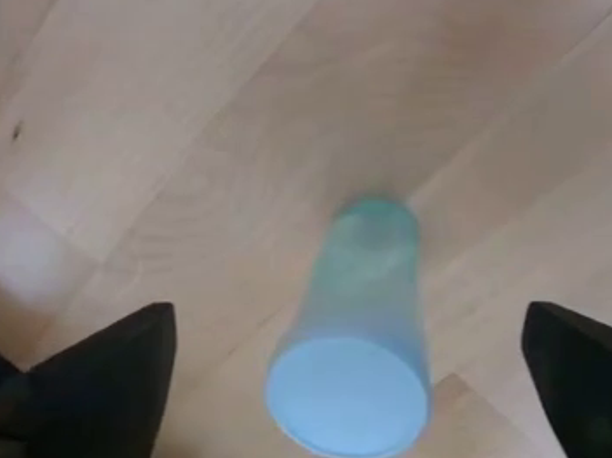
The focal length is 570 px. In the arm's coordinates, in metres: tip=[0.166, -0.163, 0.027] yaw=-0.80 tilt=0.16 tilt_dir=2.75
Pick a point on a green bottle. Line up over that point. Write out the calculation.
Green bottle: pixel (358, 333)
Going straight down, the gripper lands at: (341, 331)
Gap right in the image ~ 0.003 m
Gap up in the image ~ 0.013 m
Image right, in the arm's axes = (cos(yaw), sin(yaw)) = (cos(-0.80), sin(-0.80)) = (0.697, -0.717)
Image up, in the arm's axes = (-sin(yaw), cos(yaw)) = (0.717, 0.697)
Move = gap right * image right + gap up * image up = 0.003 * (0.697, -0.717) + 0.013 * (0.717, 0.697) = (0.011, 0.007) m
New position = tip + move = (0.166, -0.163) + (0.011, 0.007) = (0.177, -0.156) m
Distance to move = sqrt(0.011**2 + 0.007**2) = 0.013 m
Lined up to begin with (within 0.02 m)? 0.013 < 0.02, so yes
